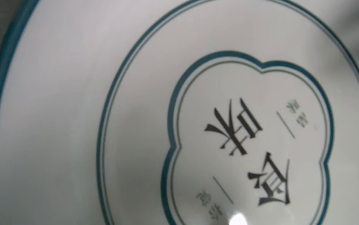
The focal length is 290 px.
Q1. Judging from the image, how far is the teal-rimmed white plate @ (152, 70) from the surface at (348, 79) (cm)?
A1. 9.2 cm

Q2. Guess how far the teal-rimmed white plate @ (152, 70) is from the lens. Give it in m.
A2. 0.111 m

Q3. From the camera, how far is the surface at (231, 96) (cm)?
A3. 12.1 cm

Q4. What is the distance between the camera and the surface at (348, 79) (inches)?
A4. 5.5 in

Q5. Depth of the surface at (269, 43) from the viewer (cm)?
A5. 12.7 cm

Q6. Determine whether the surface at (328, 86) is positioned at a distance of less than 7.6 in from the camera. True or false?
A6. True

